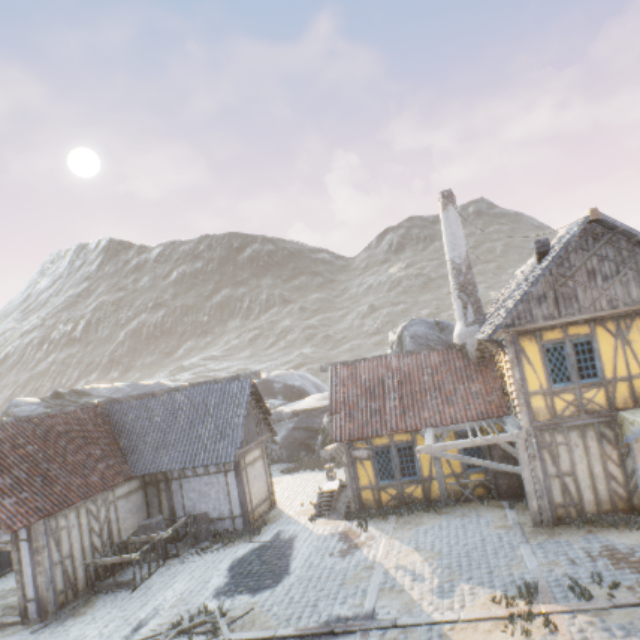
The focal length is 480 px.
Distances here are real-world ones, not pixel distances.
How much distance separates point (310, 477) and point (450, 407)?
11008mm

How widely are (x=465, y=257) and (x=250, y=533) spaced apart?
13752 millimetres

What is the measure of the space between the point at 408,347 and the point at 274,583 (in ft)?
50.8

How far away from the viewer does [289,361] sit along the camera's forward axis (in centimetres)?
7132

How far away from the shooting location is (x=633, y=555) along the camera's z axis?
11.3 metres

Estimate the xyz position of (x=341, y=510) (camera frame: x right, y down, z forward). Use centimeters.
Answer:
(92, 750, 1872)

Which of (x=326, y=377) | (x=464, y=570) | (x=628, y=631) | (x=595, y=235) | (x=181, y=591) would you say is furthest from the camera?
(x=326, y=377)

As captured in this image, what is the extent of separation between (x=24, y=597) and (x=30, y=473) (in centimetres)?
361

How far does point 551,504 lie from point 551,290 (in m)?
6.40

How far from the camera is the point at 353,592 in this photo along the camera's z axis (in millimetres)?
12521

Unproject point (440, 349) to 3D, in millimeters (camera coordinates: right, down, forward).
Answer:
(5106, 1279, 19704)

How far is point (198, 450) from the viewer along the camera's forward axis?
19.2 m

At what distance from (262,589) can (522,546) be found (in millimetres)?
7443

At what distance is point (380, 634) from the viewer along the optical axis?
10.4 metres

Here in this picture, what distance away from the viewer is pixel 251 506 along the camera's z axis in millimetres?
19519

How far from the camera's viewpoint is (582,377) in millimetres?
13740

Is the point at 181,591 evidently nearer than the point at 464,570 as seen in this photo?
No

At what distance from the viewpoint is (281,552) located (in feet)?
53.4

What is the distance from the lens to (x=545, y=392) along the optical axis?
14.0 meters

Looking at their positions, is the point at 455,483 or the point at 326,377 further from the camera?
the point at 326,377

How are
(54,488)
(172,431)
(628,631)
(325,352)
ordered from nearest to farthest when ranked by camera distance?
(628,631) → (54,488) → (172,431) → (325,352)

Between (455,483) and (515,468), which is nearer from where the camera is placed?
(515,468)

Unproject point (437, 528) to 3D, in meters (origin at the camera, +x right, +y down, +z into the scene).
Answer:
(3.91, 6.89, 15.49)
